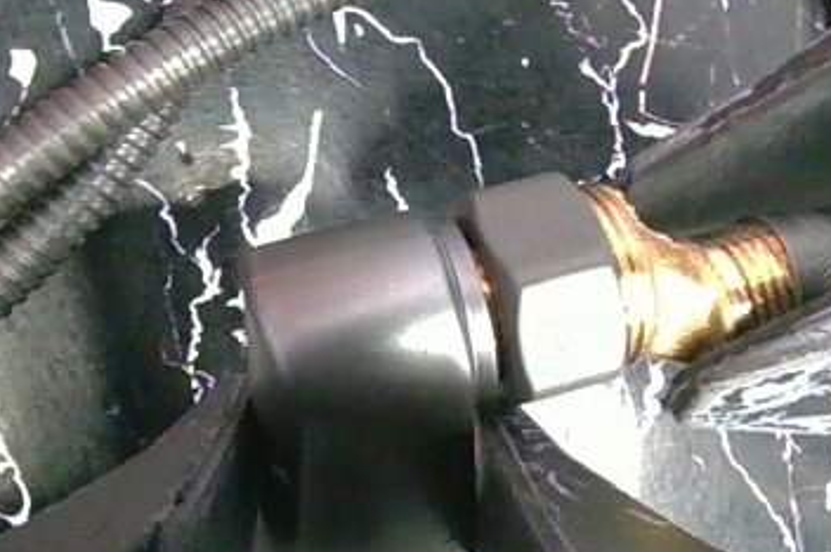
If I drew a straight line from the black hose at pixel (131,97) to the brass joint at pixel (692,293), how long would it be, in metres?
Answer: Approx. 0.110m
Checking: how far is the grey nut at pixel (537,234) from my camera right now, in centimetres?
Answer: Approx. 11.2cm
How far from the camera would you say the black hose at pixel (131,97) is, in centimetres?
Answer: Approx. 17.5cm
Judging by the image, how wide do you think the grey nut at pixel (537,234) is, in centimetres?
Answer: Approx. 1.5cm
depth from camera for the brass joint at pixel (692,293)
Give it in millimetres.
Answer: Approx. 119mm
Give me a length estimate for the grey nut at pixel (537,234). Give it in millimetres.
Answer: Approx. 27mm
